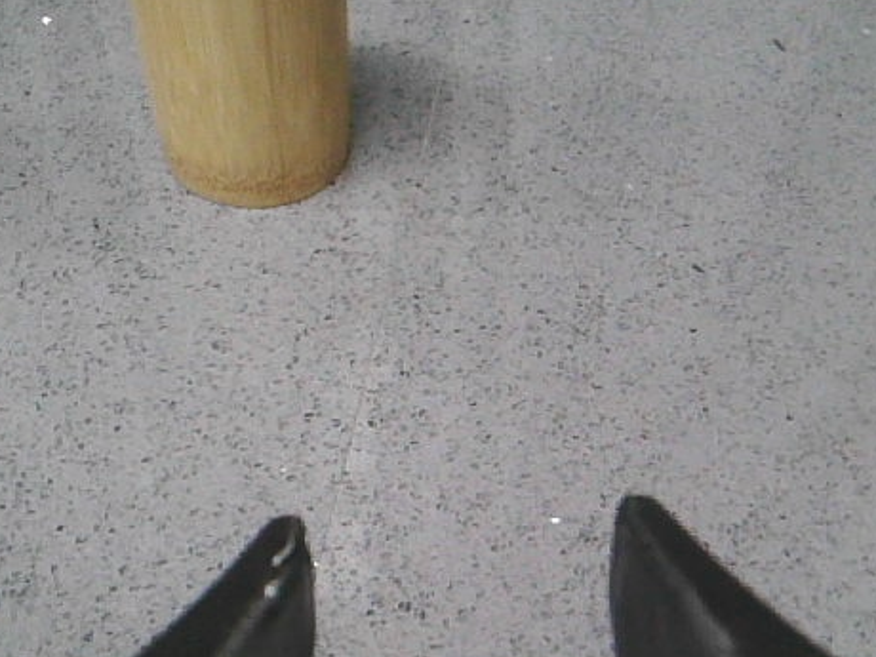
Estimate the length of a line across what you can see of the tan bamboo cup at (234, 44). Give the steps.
Actual span ≈ 7.6 cm
Endpoints: (141, 47), (347, 42)
Span in the image = √((347 − 141)² + (47 − 42)²) = 206 px
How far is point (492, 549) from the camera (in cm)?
30.0
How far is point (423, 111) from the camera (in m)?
0.434
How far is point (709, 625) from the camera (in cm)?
8.3
